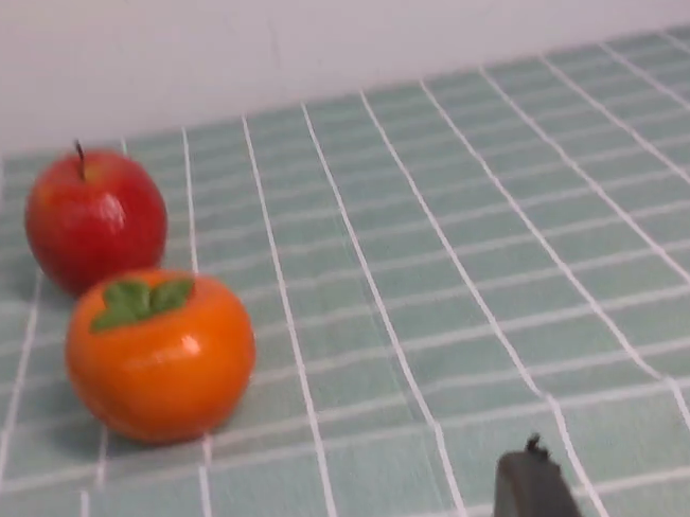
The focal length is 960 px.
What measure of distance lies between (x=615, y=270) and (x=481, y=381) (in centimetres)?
11.2

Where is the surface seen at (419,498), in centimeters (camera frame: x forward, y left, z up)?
(36.8, -2.8, -9.2)

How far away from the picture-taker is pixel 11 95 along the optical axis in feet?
2.466

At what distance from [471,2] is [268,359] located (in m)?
0.416

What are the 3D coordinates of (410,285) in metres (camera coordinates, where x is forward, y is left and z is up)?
(0.514, -0.035, -0.014)

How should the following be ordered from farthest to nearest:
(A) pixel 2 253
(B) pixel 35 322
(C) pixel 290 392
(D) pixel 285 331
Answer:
(A) pixel 2 253, (B) pixel 35 322, (D) pixel 285 331, (C) pixel 290 392

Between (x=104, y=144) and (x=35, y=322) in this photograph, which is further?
(x=104, y=144)

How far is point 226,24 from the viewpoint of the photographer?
0.752 meters

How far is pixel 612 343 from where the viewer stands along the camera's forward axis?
17.46 inches

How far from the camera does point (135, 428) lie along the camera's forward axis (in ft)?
1.320

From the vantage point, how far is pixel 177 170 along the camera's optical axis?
70.5 centimetres

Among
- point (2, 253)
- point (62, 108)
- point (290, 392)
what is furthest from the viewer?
point (62, 108)

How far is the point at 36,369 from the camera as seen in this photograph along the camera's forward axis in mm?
493

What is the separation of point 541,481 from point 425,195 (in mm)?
511

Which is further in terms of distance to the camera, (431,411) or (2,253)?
(2,253)

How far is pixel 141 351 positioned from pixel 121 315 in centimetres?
2.6

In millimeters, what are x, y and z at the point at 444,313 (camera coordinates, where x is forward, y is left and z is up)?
(485, -49, -27)

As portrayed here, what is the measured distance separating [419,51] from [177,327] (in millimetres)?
454

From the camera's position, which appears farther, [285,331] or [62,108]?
[62,108]

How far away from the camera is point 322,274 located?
53.7 centimetres

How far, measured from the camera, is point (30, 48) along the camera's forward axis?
737mm

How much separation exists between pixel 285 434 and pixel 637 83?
0.435 m

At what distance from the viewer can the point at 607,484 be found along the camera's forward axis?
1.188ft
